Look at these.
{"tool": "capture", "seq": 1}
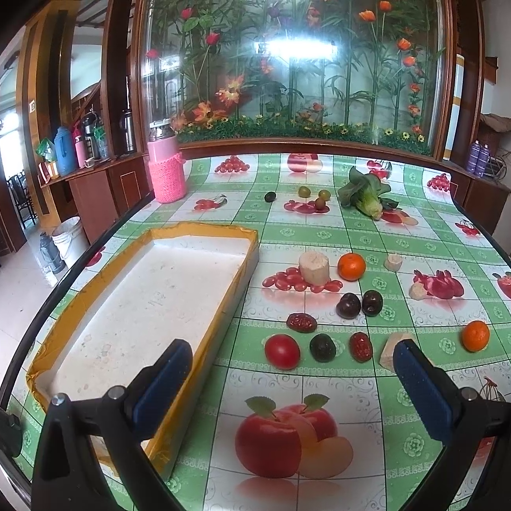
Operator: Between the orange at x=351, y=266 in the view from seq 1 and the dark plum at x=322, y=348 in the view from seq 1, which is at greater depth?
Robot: orange
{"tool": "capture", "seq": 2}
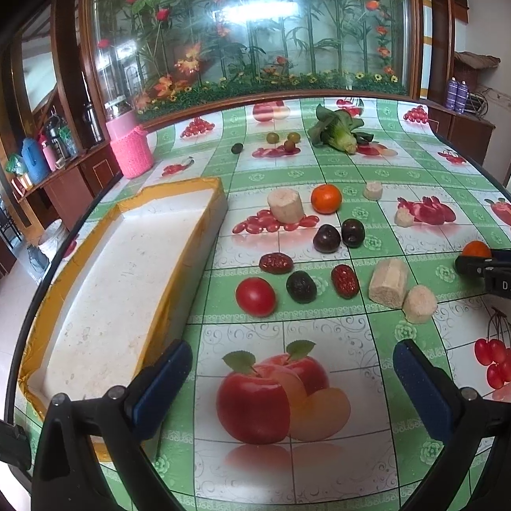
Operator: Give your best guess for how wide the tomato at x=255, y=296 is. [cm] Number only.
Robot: 3.4
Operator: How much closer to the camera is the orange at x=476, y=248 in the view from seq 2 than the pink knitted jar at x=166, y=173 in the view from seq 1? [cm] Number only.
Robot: 23.7
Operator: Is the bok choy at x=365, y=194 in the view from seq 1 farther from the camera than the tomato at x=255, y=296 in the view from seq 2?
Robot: yes
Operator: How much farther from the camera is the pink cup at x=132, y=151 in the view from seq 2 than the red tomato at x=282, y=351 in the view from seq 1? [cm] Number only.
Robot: 17.5
